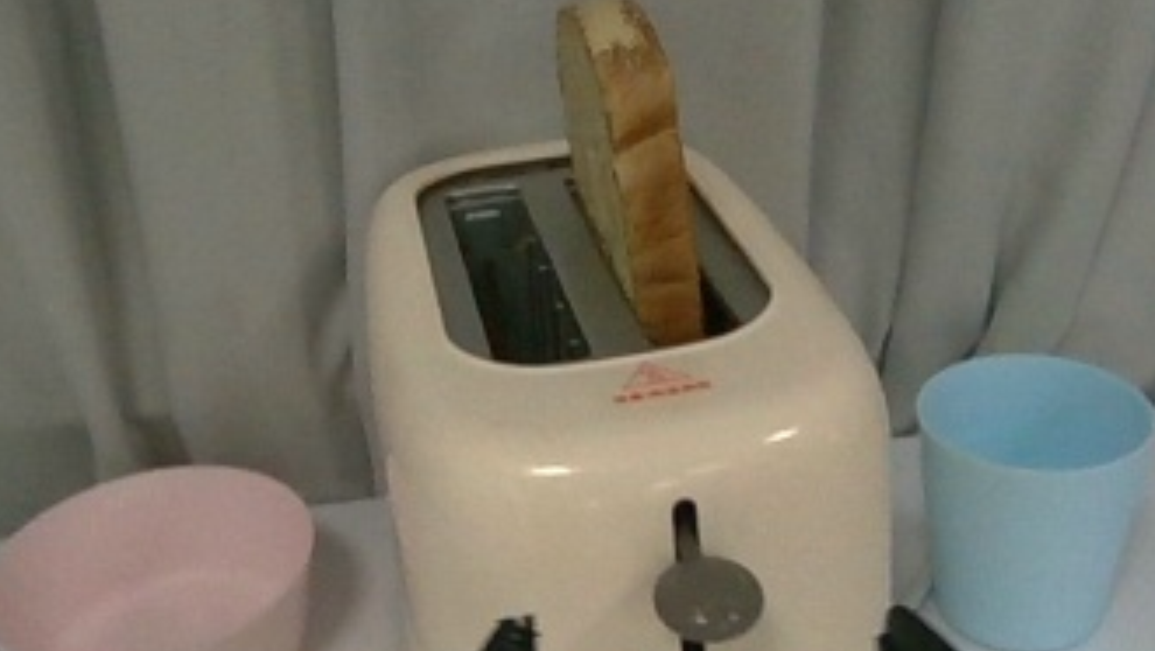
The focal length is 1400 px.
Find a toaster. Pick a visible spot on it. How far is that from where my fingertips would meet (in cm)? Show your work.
Where the fingertips would meet: at (639, 642), depth ≈ 10.0 cm
Toaster: at (635, 523), depth ≈ 32.3 cm
Ahead = object depth - fingertip depth = 32.3 - 10.0 = 22.3 cm
Right of the fingertips ≈ 1.6 cm
Down from the fingertips ≈ 2.2 cm
Straight-line distance = √(ahead² + right² + down²) = √(22.3² + 1.6² + 2.2²) = 22.5 cm
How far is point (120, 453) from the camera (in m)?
0.56
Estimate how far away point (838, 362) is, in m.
0.35
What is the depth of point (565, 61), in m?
0.45
